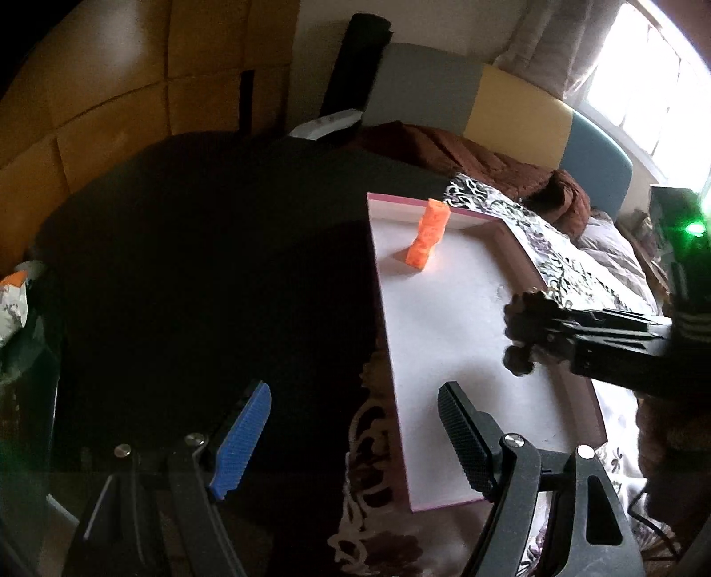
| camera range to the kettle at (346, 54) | not found |
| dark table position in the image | (200, 266) |
